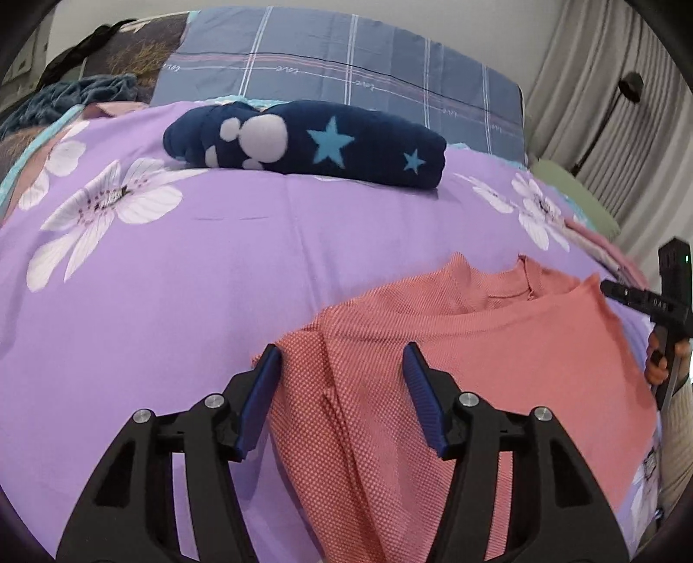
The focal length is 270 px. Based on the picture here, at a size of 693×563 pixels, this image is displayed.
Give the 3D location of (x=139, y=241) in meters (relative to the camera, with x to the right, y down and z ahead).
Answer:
(-0.158, -0.031, 0.160)

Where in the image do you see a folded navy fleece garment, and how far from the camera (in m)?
(302,143), 0.268 m

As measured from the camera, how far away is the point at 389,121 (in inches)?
10.33

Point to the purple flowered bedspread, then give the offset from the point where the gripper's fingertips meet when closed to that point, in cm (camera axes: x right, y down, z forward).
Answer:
(195, 277), offset (-9.4, -3.8, 2.1)

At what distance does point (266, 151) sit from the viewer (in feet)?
0.902

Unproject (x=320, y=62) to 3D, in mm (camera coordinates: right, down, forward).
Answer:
(-73, -685, 622)

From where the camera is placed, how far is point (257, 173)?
263 mm

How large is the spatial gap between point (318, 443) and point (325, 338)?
0.050 metres

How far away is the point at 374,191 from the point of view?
27.1 centimetres

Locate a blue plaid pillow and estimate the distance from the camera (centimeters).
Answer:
[347,73], 65.6 centimeters

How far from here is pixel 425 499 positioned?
8.6 centimetres

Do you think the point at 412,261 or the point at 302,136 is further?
the point at 302,136

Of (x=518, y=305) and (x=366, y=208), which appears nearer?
(x=518, y=305)

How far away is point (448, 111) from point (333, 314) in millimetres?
1030

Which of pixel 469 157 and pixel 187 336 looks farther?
pixel 469 157

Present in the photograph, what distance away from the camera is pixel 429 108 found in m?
0.786

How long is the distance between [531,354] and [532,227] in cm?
24.8

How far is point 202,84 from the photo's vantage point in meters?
0.507

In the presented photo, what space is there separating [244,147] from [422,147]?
20.5cm

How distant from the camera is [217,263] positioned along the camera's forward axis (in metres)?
0.162
